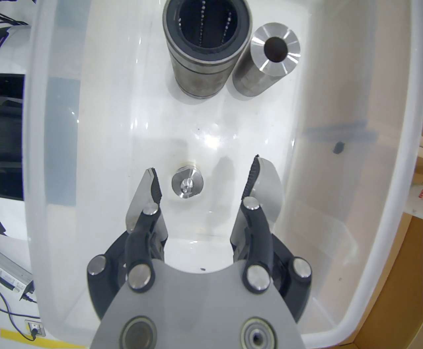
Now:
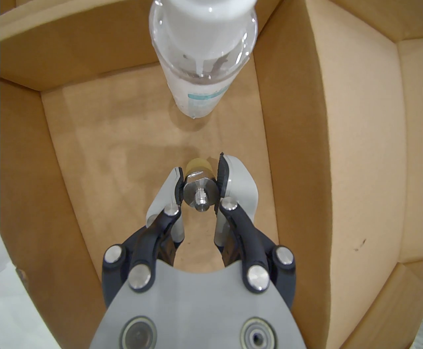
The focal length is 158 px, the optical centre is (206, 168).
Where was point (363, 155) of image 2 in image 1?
out of view
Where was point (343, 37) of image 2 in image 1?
out of view
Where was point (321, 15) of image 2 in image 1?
out of view
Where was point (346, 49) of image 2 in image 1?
out of view
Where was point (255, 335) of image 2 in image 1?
on the gripper
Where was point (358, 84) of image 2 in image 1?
out of view
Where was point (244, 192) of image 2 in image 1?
moved
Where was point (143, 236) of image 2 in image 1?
on the gripper
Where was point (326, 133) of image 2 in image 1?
out of view
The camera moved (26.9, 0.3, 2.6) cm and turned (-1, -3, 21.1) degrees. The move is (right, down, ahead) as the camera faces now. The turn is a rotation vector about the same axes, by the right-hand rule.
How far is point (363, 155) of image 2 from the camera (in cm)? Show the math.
Same point in image 1: out of view, so can't triangulate
Depth by eye ~ 11.6 cm
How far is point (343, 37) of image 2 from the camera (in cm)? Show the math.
Same point in image 1: out of view, so can't triangulate
Depth by eye ~ 9.9 cm
